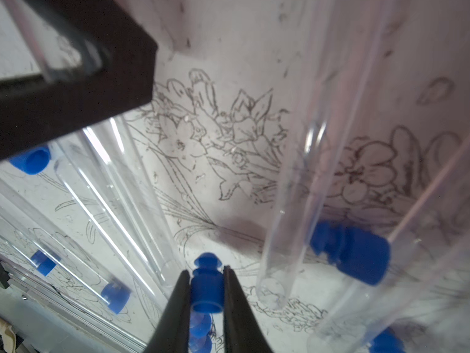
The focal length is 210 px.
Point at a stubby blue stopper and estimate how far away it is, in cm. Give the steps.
Position in the image: (359, 251)
Opposite edges: (341, 271), (360, 228)
Apparent span = sqrt((360 - 341)^2 + (271 - 228)^2) = 47 px
Real span: about 1.5 cm
Distance = focal length * real span / apparent span = 210 * 1.5 / 47 = 6.7 cm
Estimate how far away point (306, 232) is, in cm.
8.3
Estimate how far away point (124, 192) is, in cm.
11.3
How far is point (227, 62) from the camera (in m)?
0.06
